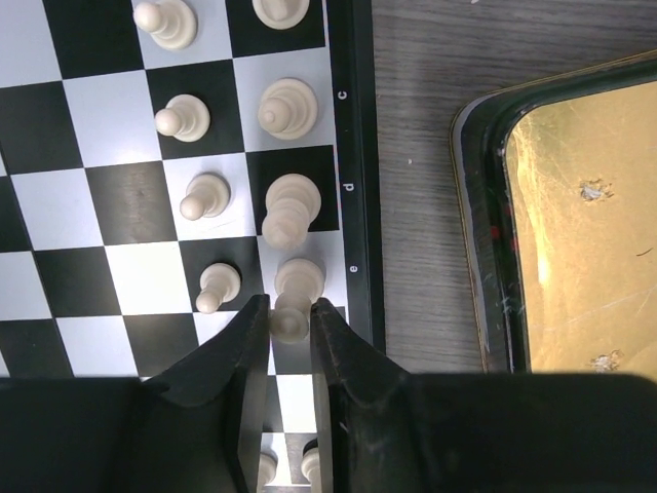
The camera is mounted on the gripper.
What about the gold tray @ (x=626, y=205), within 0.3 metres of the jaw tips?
Yes.
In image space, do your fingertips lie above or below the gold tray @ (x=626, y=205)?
Below.
